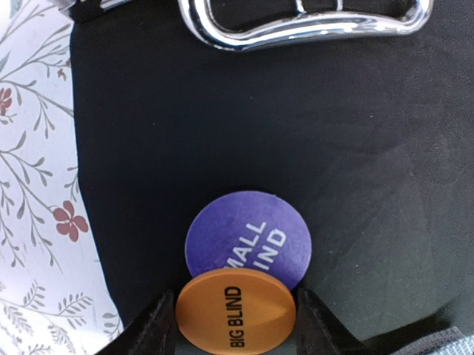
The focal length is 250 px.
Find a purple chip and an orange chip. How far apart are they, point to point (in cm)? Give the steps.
Purple chip: at (249, 229), depth ≈ 8.8 cm
Orange chip: at (234, 310), depth ≈ 8.5 cm
Difference in the image plane ≈ 3.2 cm
Depth difference = 8.8 - 8.5 = 0.3 cm
Distance = sqrt(difference in the image plane^2 + depth difference^2) = sqrt(3.2^2 + 0.3^2) = 3.2 cm
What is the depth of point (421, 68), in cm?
8.5
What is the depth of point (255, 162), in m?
0.089
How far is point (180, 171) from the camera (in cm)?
9.0
